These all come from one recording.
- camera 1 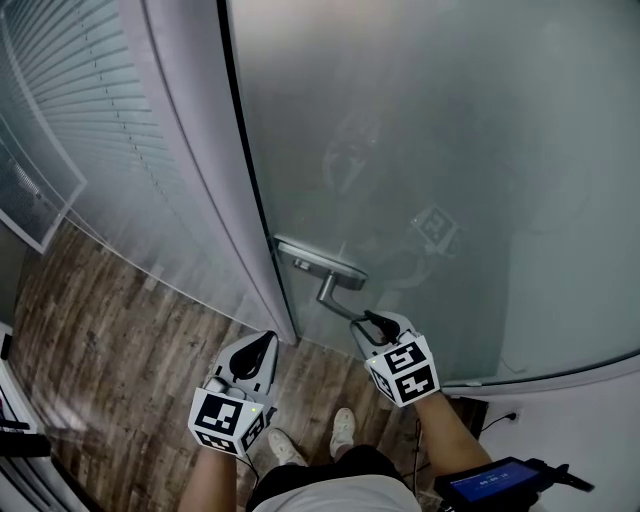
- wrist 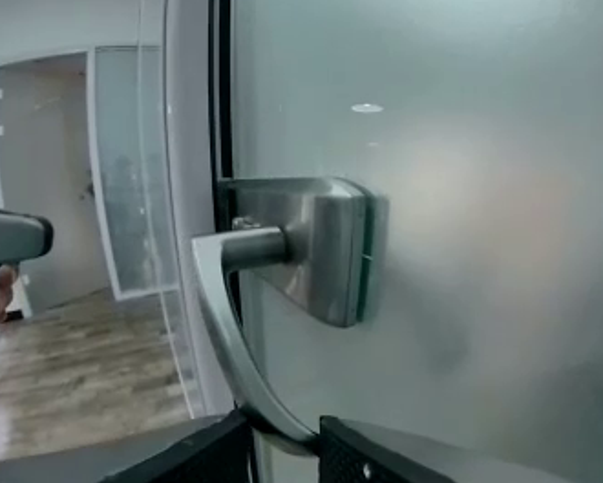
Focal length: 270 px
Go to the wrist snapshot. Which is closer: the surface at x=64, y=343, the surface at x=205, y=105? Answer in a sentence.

Between the surface at x=64, y=343 and the surface at x=205, y=105, the lens is nearest to the surface at x=205, y=105.

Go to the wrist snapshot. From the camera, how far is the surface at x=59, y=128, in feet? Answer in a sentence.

The surface at x=59, y=128 is at a depth of 6.1 feet.

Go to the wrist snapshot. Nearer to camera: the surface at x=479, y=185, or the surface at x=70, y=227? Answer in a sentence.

Between the surface at x=479, y=185 and the surface at x=70, y=227, the one that comes first in depth is the surface at x=479, y=185.

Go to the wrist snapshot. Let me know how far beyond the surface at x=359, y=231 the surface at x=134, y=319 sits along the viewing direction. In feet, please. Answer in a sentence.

The depth gap between the surface at x=359, y=231 and the farther surface at x=134, y=319 is 5.8 feet.

